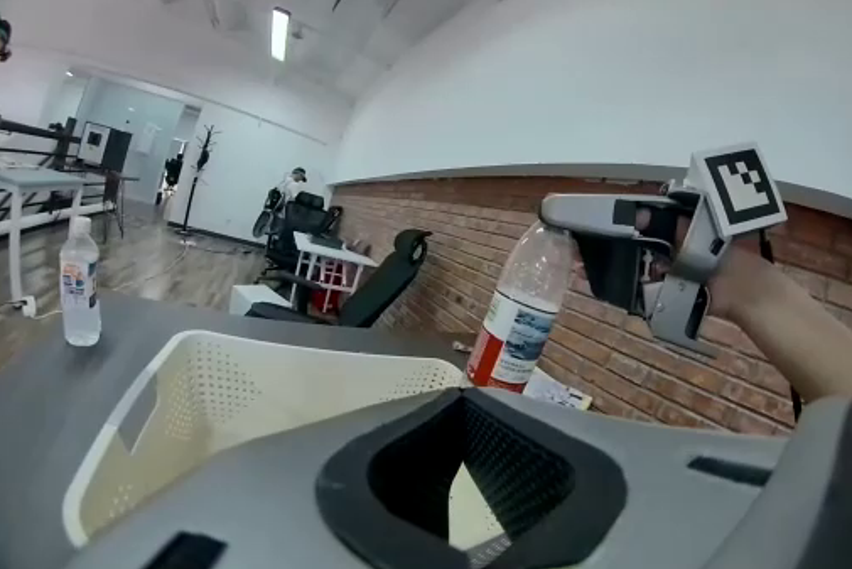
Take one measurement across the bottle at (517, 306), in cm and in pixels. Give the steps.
Physical span ≈ 5.8 cm
Opposite edges: (492, 297), (552, 320)
Apparent span = √((552 − 492)² + (320 − 297)²) = 64 px
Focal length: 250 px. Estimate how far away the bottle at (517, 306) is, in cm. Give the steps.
Depth = focal length × physical span ÷ apparent span = 250 × 5.8 ÷ 64 = 22.7 cm
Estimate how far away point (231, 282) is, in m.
2.229
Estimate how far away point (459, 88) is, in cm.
134.1
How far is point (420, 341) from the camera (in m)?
0.781
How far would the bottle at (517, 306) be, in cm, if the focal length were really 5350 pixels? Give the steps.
Depth = focal length × physical span ÷ apparent span = 5350 × 5.8 ÷ 64 = 484.8 cm
